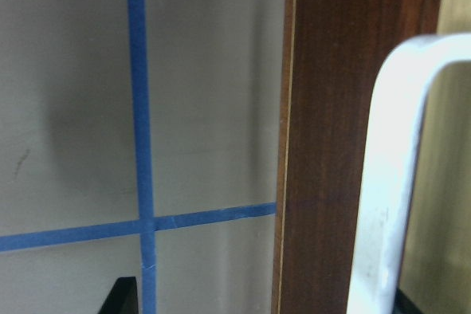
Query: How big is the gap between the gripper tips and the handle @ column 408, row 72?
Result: Estimated at 104 millimeters.
